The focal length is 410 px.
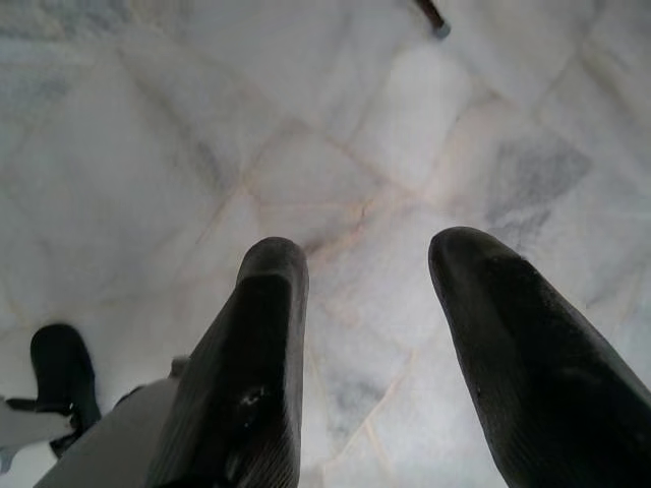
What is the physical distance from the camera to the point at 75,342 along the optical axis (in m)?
0.603

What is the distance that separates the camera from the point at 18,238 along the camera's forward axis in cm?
61.9

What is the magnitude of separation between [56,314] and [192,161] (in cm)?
30.9

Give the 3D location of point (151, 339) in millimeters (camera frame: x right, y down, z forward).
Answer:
(-263, 148, 625)

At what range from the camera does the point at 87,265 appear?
2.048ft

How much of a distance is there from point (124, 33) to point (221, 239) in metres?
0.379

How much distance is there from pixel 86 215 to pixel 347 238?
0.409m

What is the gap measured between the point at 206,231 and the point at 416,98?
42.7 centimetres

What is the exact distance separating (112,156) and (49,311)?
0.836 feet

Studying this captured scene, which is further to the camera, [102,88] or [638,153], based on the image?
[638,153]

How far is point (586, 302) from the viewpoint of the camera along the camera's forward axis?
724 millimetres

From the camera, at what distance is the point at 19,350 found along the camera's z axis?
60.6cm

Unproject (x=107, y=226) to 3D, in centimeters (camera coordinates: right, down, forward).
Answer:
(-33.5, -2.4, 63.3)

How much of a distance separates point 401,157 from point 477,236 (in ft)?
2.078

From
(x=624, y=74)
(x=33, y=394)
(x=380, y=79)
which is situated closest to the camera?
(x=33, y=394)

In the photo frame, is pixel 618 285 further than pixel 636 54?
No

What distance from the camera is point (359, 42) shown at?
717mm

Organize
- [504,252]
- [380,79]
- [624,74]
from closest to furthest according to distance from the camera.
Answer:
[504,252], [380,79], [624,74]

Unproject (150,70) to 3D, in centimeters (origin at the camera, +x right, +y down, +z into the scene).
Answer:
(-28.4, -28.1, 66.7)

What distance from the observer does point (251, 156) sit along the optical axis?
67.2 cm

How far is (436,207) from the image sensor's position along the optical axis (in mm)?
703

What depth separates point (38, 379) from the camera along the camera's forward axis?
583 mm

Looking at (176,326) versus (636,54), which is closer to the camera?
(176,326)
